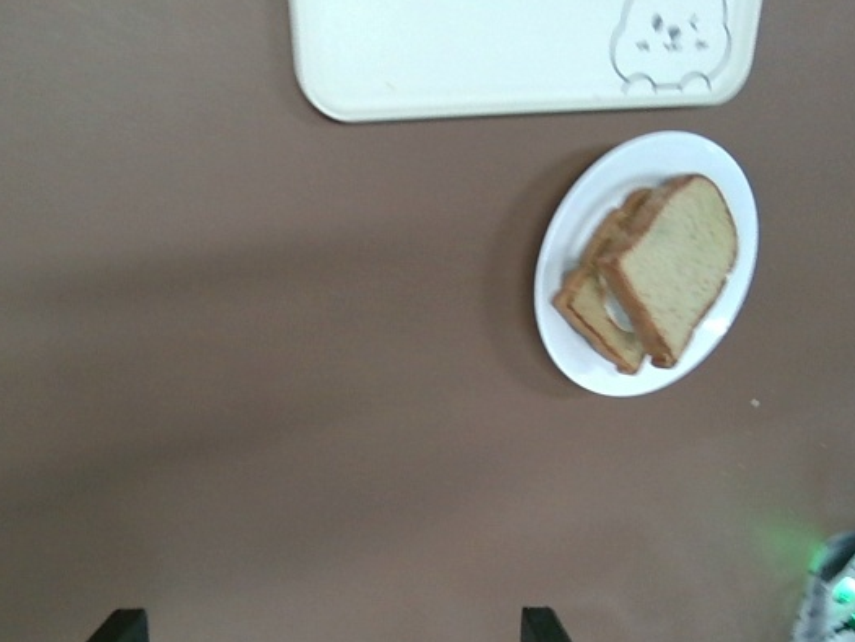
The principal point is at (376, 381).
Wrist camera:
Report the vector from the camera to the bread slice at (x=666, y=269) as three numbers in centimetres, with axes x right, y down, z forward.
22.8, -8.8, 49.4

